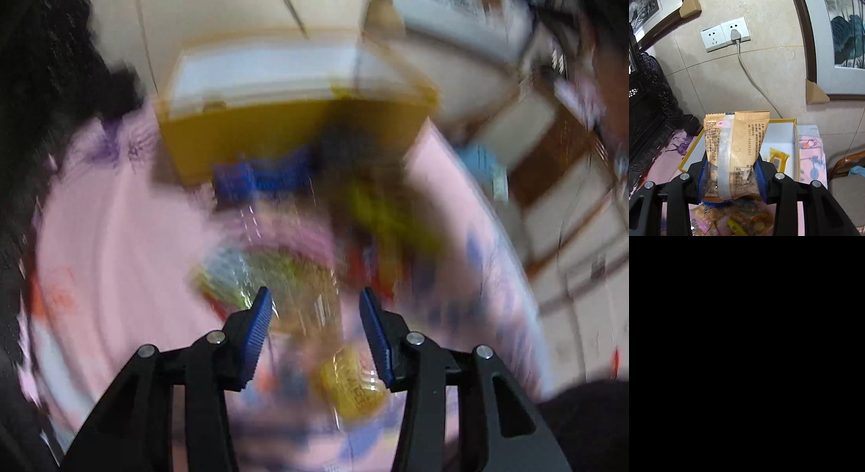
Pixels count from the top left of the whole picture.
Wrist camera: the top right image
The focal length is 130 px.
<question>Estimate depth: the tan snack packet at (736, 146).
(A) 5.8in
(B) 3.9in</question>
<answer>B</answer>
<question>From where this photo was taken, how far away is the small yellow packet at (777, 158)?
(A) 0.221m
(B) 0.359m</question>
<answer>B</answer>
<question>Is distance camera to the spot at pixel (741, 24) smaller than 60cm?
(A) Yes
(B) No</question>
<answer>A</answer>
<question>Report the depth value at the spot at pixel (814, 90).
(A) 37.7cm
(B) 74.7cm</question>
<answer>A</answer>
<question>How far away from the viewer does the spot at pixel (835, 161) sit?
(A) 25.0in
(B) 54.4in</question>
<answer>A</answer>
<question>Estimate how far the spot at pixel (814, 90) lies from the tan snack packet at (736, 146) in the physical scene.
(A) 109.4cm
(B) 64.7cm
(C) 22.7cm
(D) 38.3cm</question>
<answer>D</answer>
